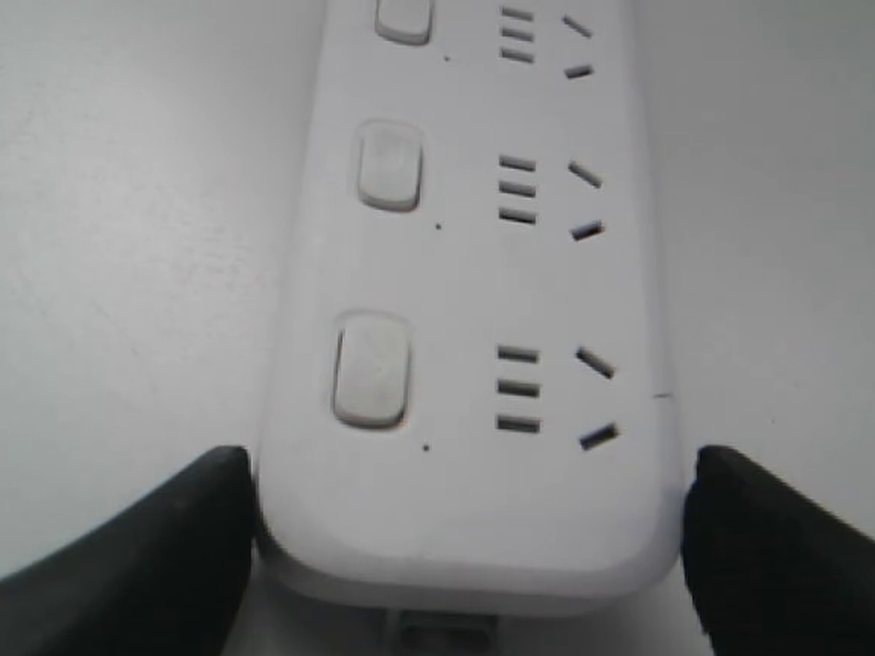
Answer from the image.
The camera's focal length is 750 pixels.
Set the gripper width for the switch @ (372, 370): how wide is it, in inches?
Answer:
0.4 in
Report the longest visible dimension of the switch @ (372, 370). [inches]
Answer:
0.8 in
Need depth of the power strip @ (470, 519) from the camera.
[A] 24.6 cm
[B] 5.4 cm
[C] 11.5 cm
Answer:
C
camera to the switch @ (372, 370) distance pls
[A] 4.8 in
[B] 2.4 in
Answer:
A
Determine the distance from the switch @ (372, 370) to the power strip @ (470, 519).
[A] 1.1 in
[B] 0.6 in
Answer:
A
